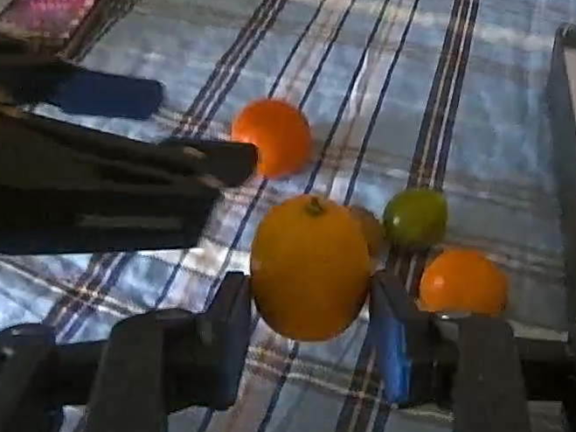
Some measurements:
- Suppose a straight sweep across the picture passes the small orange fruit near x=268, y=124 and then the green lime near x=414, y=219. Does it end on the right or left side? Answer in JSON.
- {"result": "right"}
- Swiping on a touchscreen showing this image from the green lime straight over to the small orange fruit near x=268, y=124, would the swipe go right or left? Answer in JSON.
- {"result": "left"}
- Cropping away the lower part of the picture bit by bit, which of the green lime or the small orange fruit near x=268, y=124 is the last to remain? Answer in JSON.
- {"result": "the small orange fruit"}
